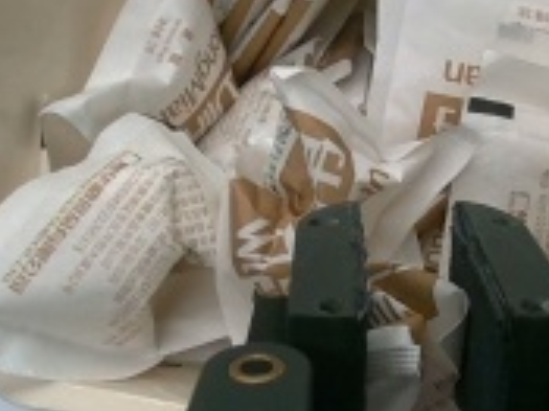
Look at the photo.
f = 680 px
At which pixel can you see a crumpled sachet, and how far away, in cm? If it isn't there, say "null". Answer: (406, 299), 9.4 centimetres
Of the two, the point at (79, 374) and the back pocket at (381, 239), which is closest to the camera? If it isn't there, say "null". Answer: null
